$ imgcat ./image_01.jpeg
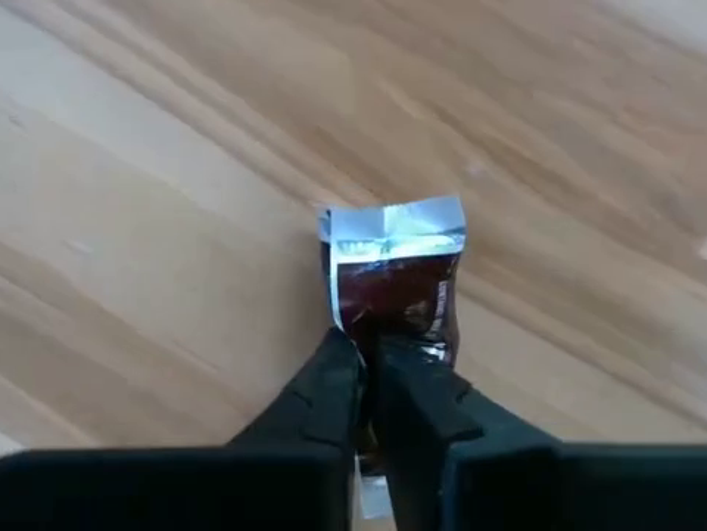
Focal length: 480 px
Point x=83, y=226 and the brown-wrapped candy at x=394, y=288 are 7.6 cm apart.
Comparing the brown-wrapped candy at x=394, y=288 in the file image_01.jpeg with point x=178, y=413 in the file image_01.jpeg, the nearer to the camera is the brown-wrapped candy at x=394, y=288 in the file image_01.jpeg.
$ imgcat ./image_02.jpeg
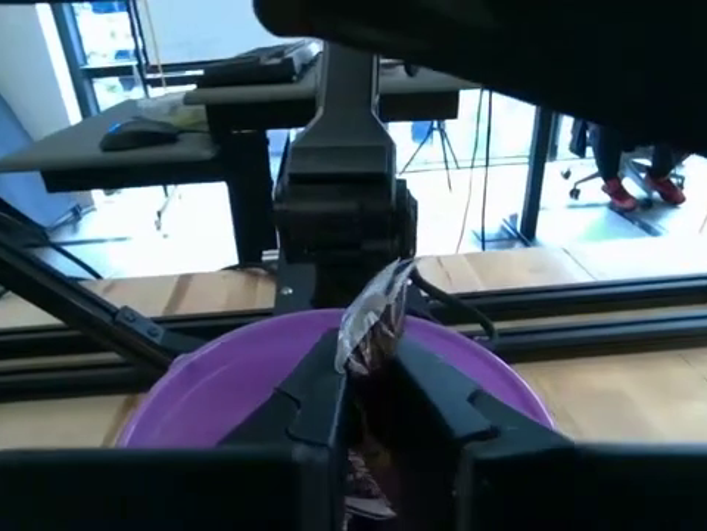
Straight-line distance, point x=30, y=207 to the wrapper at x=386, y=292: 274.0 cm.
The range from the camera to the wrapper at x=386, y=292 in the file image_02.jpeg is 10.6 cm.
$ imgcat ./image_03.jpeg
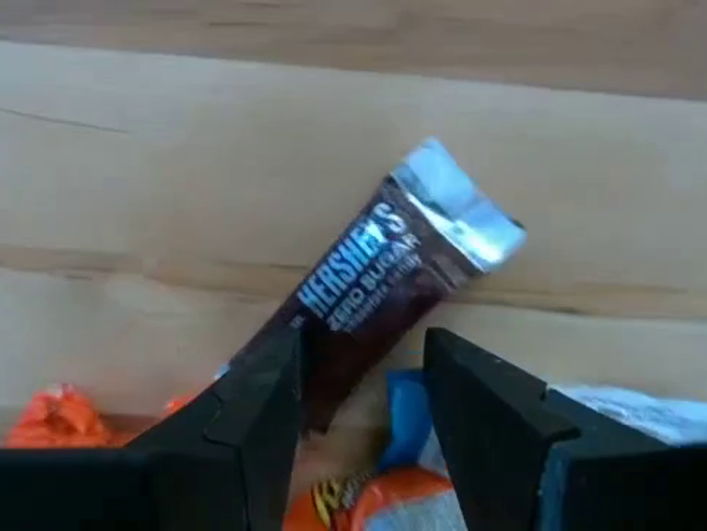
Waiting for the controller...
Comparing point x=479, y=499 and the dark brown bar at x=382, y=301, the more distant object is the dark brown bar at x=382, y=301.
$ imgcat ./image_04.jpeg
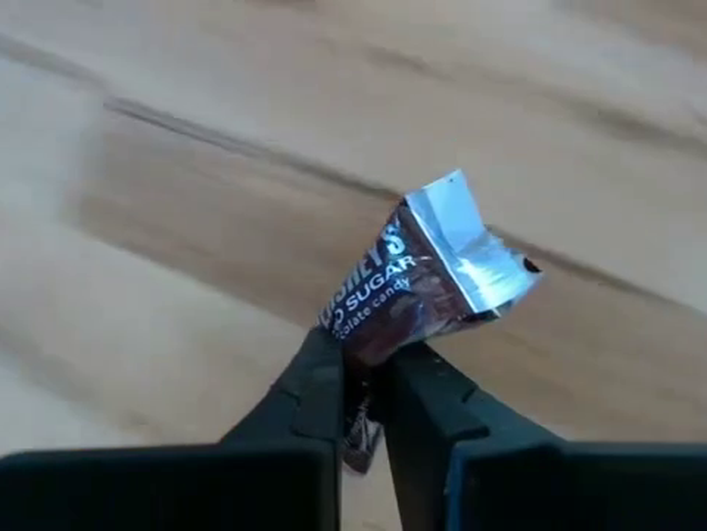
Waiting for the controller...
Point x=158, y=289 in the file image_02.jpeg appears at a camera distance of 47.8 cm.
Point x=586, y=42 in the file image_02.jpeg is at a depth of 6.1 cm.
